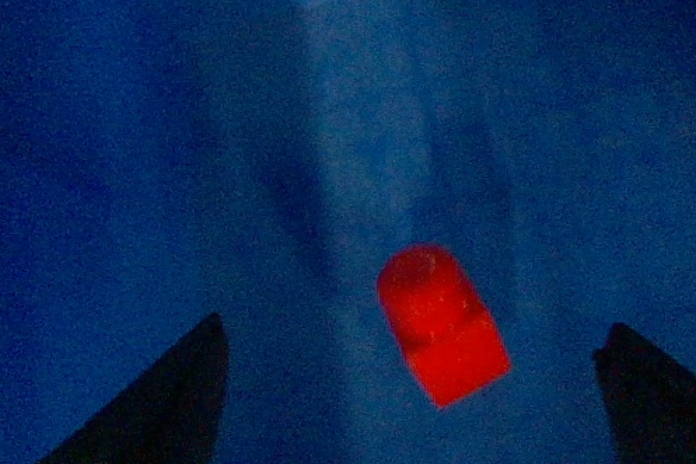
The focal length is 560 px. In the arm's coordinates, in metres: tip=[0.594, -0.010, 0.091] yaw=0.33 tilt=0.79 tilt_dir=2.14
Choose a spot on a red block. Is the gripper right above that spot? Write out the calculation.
Red block: pixel (471, 344)
Going straight down, the gripper lands at: (446, 338)
Offset right in the image: about 0.007 m
Offset up in the image: about -0.002 m
Image right, in the arm's axes = (cos(yaw), sin(yaw)) = (cos(0.33), sin(0.33)) = (0.946, 0.324)
Image up, in the arm's axes = (-sin(yaw), cos(yaw)) = (-0.324, 0.946)
Move = offset right * image right + offset up * image up = 0.007 * (0.946, 0.324) + (-0.002) * (-0.324, 0.946) = (0.007, 0.000) m
Goal = tip + move = (0.594, -0.010) + (0.007, 0.000) = (0.601, -0.010) m
Length of the move = sqrt(0.007^2 + 0.000^2) = 0.007 m
Lined up (within 0.02 m)? 0.007 < 0.02, so yes
